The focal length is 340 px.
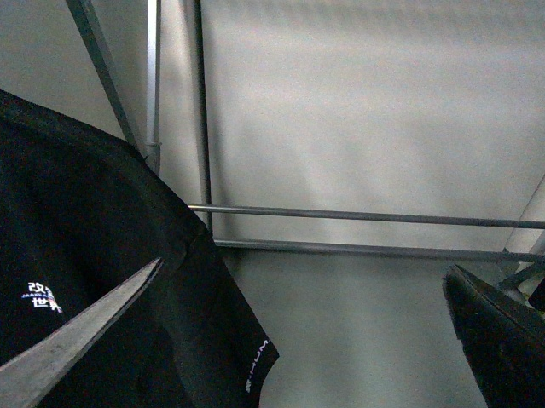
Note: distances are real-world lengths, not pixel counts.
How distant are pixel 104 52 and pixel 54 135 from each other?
53.0 centimetres

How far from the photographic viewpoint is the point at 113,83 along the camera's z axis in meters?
0.708

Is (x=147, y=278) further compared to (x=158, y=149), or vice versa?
(x=158, y=149)

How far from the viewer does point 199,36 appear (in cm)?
107.0

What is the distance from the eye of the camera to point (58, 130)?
0.230 metres

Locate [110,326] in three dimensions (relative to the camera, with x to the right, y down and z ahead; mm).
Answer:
(-33, 25, 69)

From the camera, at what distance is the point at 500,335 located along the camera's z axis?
0.253 feet

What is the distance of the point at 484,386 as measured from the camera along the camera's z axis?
8.2cm

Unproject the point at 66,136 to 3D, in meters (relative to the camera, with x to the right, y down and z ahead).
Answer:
(-0.141, -0.046, 0.231)

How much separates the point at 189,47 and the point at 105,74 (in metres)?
0.466

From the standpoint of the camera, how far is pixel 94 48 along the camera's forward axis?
642 mm

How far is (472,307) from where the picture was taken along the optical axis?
8.6 centimetres

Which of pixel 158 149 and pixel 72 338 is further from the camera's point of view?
pixel 158 149

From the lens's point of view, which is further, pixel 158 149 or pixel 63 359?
pixel 158 149

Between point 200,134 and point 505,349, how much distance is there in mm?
1278

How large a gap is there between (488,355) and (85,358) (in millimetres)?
89

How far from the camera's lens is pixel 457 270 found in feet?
0.309
